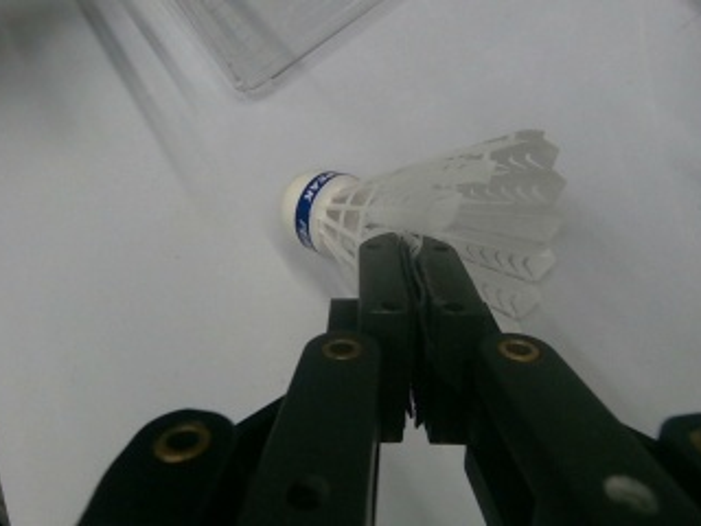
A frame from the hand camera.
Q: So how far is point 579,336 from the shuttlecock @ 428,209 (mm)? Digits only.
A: 59
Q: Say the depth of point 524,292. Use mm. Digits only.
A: 129
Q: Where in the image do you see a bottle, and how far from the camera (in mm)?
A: not in the image
